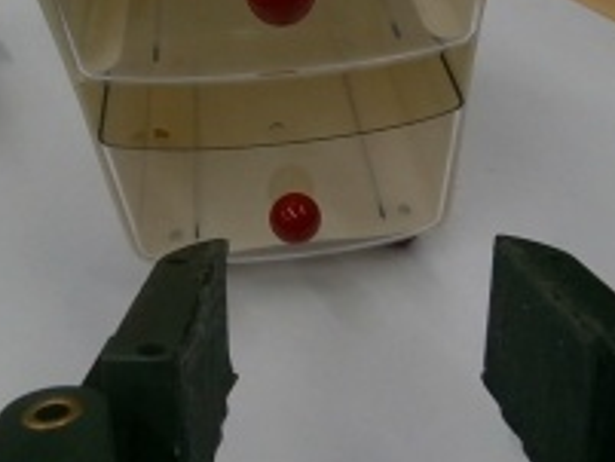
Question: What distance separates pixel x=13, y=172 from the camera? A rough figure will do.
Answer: 33 centimeters.

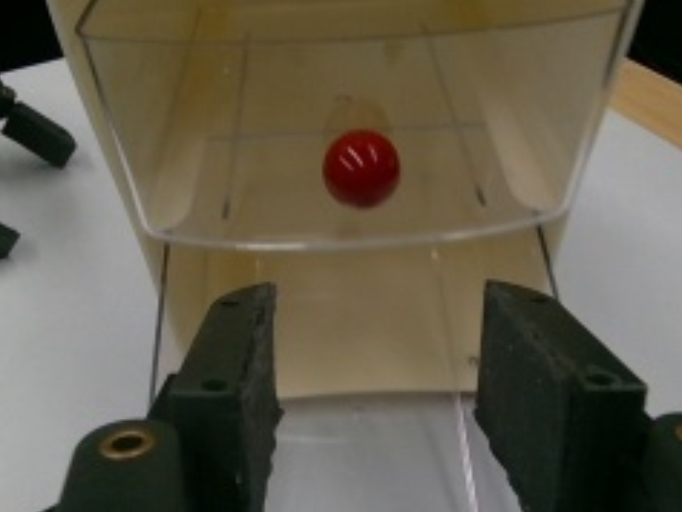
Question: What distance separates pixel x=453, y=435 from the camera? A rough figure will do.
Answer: 24 centimeters.

